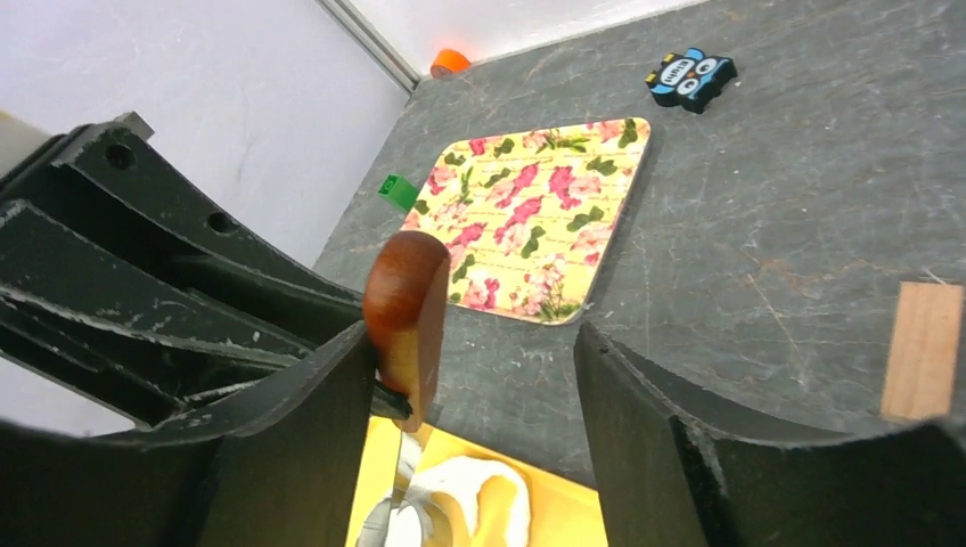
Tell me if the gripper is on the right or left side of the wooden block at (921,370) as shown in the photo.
left
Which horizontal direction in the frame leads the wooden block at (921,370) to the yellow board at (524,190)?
left
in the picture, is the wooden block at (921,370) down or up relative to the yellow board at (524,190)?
down
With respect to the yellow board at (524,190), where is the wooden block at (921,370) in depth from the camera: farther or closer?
closer
